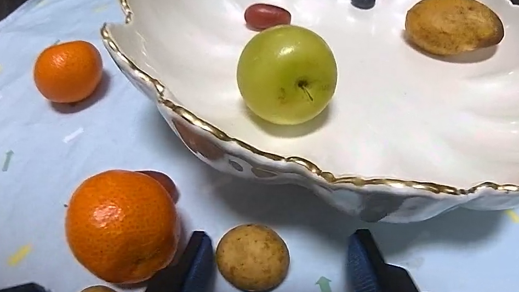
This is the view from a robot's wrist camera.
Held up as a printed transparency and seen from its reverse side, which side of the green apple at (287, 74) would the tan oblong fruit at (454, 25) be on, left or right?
Left.
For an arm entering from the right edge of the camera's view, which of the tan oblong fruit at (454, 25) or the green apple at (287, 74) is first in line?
The tan oblong fruit.
